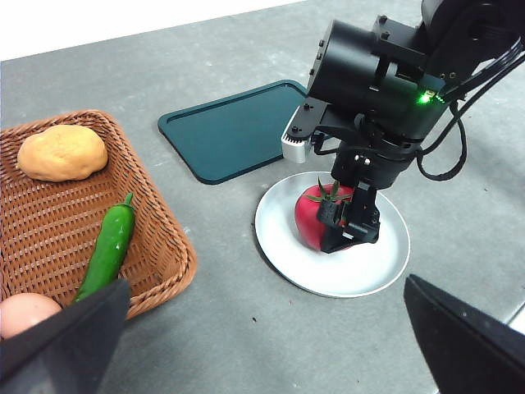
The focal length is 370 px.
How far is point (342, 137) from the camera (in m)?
0.353
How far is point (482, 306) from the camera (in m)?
0.421
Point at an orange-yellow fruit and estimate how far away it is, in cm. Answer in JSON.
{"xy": [62, 151], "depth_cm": 42.2}
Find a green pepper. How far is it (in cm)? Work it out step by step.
Position in the image: (111, 247)
Endpoints: (95, 244), (124, 255)
Apparent span = √((124 - 95)² + (255 - 244)²) = 31 px
True span ≈ 3.0 cm
Distance = focal length × true span / apparent span = 370 × 3.0 / 31 = 35.8 cm
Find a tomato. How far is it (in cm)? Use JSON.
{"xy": [311, 215], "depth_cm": 41.8}
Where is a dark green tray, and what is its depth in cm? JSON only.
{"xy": [230, 126], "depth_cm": 58.2}
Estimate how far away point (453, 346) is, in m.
0.094
